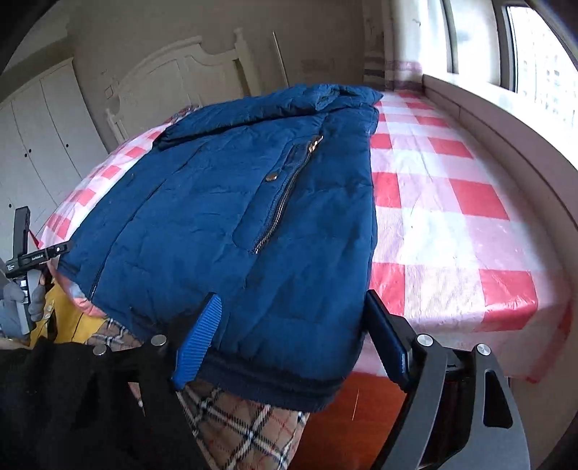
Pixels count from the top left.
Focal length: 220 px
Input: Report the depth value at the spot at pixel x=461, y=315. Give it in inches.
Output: About 4.1 inches.
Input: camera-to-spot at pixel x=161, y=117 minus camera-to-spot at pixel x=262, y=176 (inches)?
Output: About 44.5 inches.
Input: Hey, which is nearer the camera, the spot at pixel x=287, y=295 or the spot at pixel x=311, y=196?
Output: The spot at pixel x=287, y=295.
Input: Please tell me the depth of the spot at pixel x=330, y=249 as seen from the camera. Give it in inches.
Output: About 5.3 inches.
